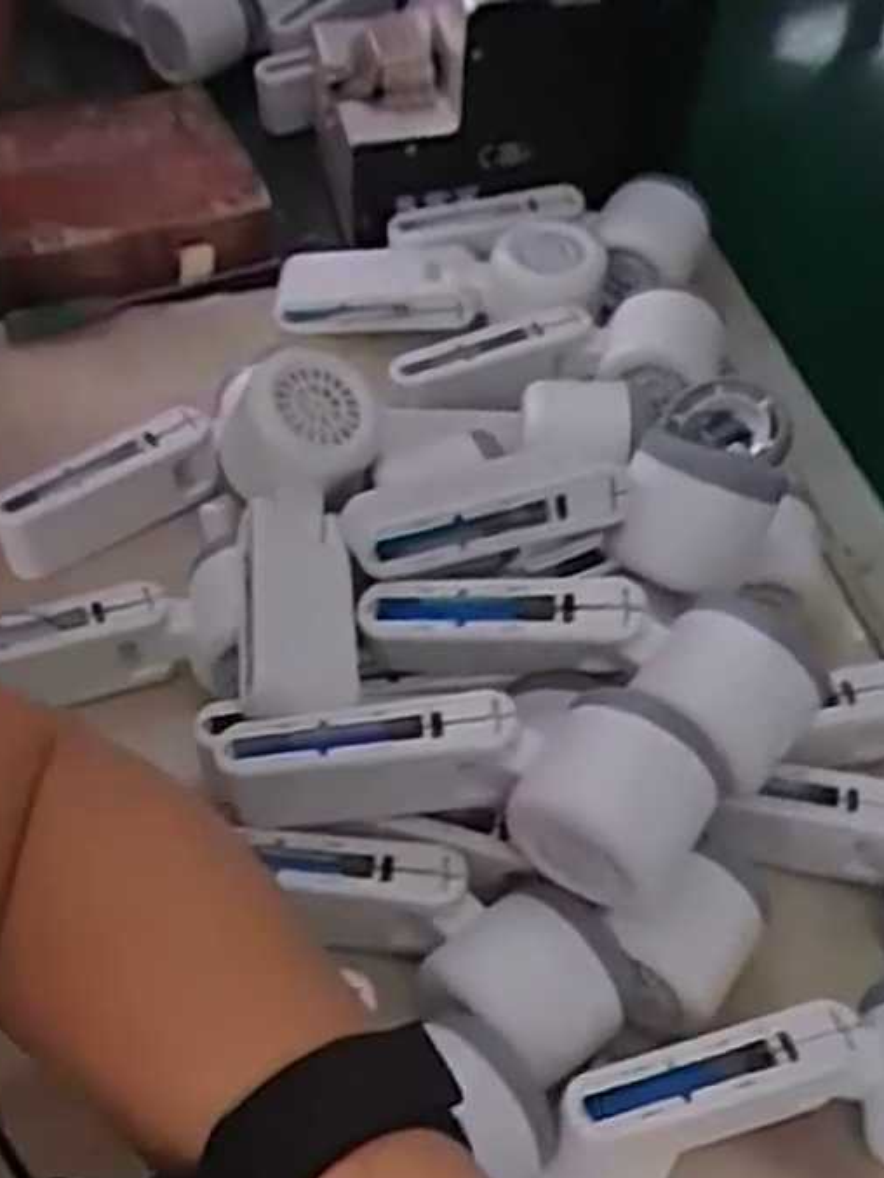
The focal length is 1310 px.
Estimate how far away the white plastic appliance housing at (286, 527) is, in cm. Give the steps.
Edges: (298, 347), (298, 713)
True span ≈ 14.2 cm
Span in pixels = 713 - 347 = 366 px
Distance from the camera = focal length × true span / span in pixels = 1310 × 14.2 / 366 = 50.8 cm
